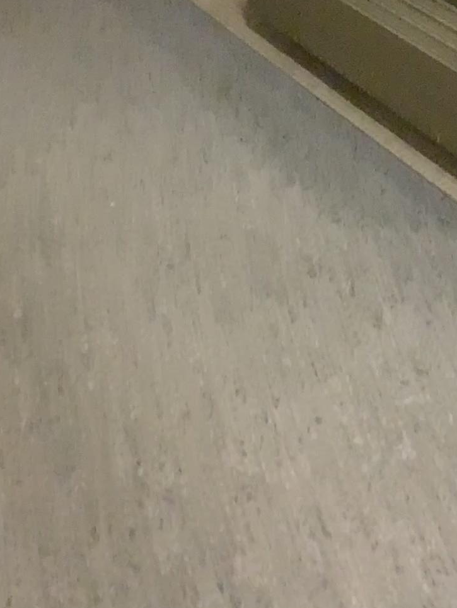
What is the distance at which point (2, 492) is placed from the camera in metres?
1.68

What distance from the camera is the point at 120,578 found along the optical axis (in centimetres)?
155

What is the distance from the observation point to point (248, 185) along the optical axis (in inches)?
90.5

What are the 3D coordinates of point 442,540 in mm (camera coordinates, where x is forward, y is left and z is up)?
(1560, -328, -360)

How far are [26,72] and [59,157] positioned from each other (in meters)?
0.46

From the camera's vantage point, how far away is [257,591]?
1520mm

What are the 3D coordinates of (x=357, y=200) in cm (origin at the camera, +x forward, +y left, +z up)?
(223, -29, 23)

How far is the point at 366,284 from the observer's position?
202 cm

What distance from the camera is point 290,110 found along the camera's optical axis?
8.31ft

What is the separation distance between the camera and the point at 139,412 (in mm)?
1797

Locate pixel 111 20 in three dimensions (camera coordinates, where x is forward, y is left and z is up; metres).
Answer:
(2.99, 0.36, 0.85)

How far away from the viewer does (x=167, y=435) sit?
69.0 inches

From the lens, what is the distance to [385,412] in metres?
1.76

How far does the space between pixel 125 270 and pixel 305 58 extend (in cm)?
93
